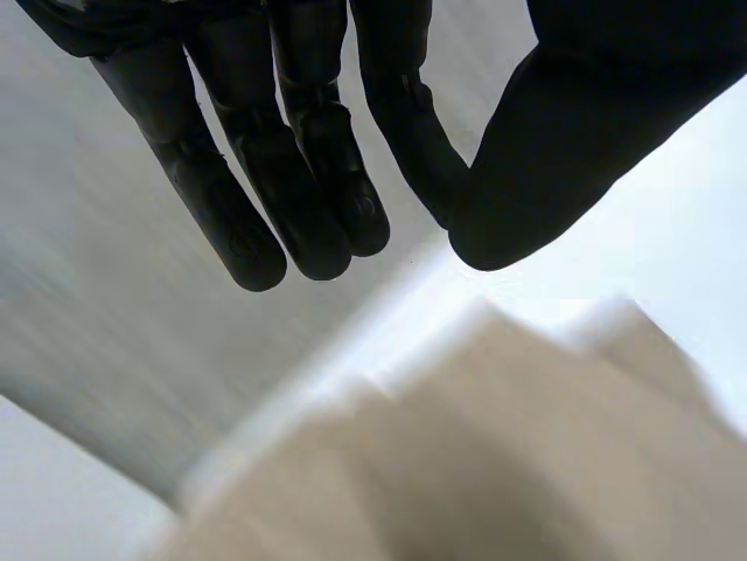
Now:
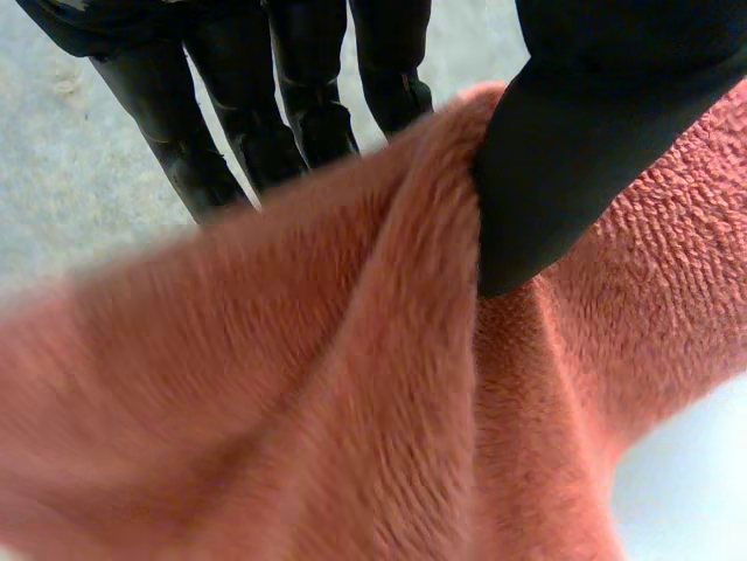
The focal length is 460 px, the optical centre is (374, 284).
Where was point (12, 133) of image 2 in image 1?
[55, 119]
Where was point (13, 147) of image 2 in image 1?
[63, 134]
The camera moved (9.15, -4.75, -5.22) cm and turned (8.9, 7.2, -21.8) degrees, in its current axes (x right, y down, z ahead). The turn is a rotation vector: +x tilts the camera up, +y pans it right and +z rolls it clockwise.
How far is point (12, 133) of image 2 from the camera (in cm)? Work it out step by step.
Same point in image 1: (55, 119)
Lens distortion: small
Corrected for the turn = (55, 119) rotated by (-8.9, -7.2, 21.8) degrees = (63, 66)
Parallax in y = 66 - 133 = -67 px
Pixels from centre = 66 - 284 = -218 px
Depth = (focal length * move down - pixels from centre * move ahead) / parallax = (460 * (-4.75) - (-218) * (-5.22)) / (-67) = (-2185 - 1137.96) / (-67) = -3322.96 / (-67) = 49.6 cm
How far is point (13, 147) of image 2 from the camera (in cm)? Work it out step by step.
Same point in image 1: (63, 134)
Lens distortion: small
Corrected for the turn = (63, 134) rotated by (-8.9, -7.2, 21.8) degrees = (64, 82)
Parallax in y = 82 - 147 = -65 px
Pixels from centre = 82 - 284 = -202 px
Depth = (focal length * move down - pixels from centre * move ahead) / parallax = (460 * (-4.75) - (-202) * (-5.22)) / (-65) = (-2185 - 1054.44) / (-65) = -3239.44 / (-65) = 49.8 cm
